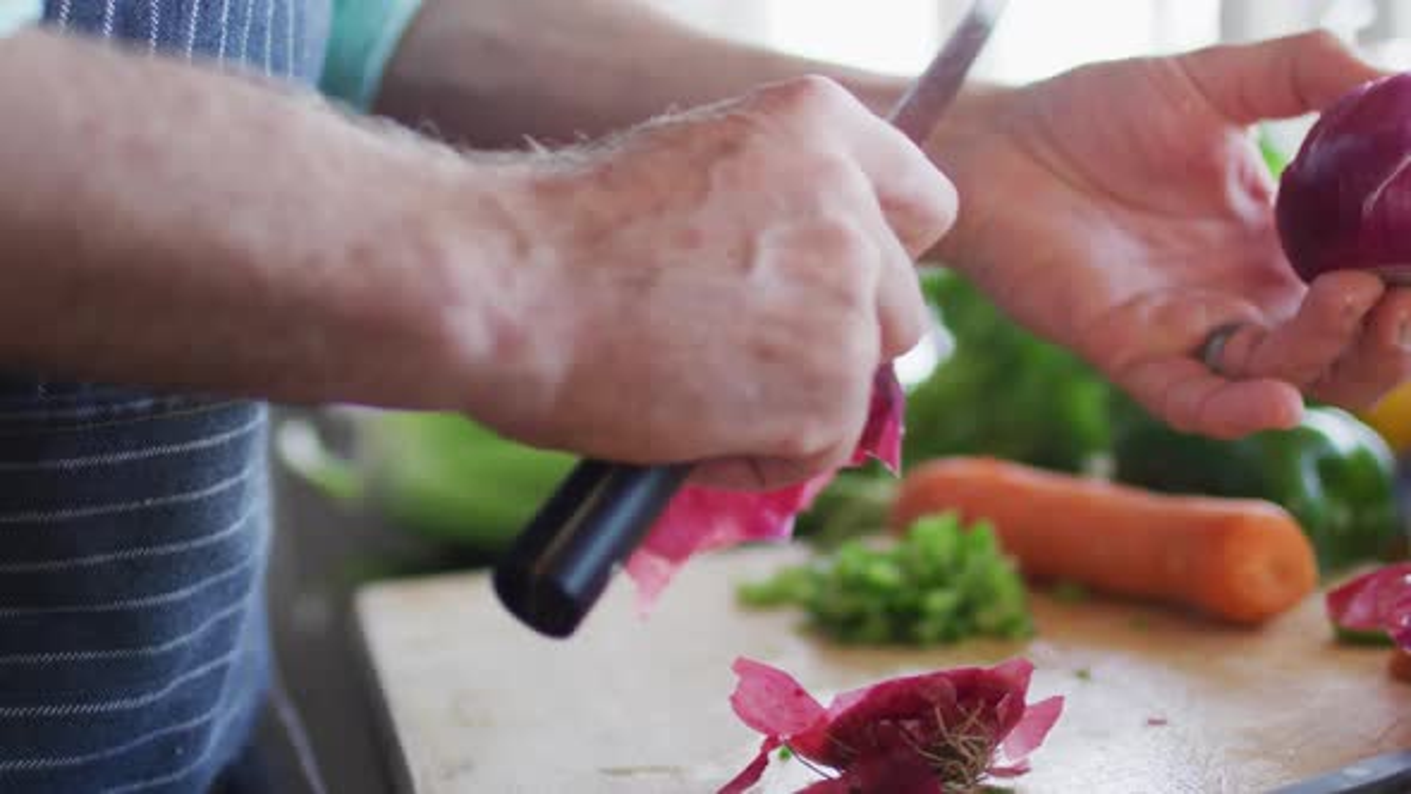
width across the carrot at <1122, 534> - 0.036 metres
the carrot at <1122, 534> distance from the vegetable pile at <907, 589> - 0.094 metres
